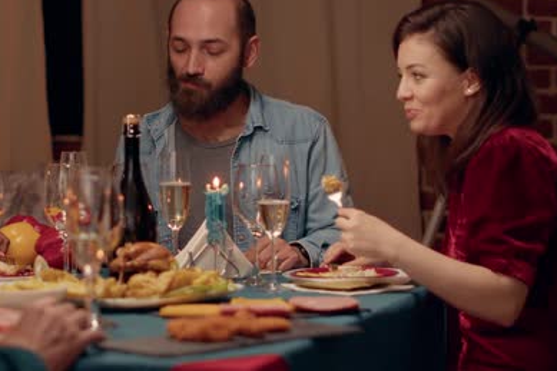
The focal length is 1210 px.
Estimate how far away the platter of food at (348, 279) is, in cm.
230.7
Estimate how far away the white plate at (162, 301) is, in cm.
195.8
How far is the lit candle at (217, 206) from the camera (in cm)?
240.0
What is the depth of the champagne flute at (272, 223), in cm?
229.5
